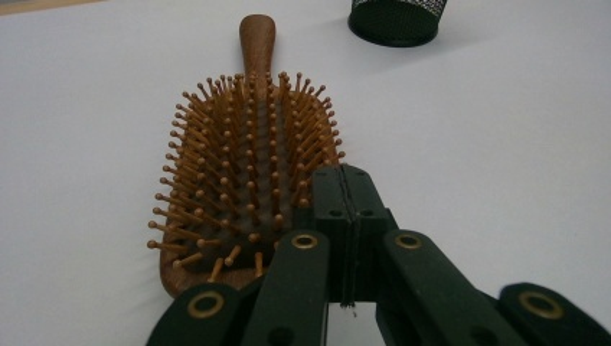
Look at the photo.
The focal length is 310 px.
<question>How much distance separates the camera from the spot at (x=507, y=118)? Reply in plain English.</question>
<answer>It's about 21.1 cm away.</answer>
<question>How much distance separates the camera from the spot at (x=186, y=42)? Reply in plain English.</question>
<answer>It's about 27.1 cm away.</answer>
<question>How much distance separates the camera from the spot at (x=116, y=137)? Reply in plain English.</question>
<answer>It's about 19.5 cm away.</answer>
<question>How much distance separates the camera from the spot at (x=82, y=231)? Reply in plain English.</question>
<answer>It's about 15.2 cm away.</answer>
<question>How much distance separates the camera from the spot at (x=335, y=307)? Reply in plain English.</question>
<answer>It's about 12.4 cm away.</answer>
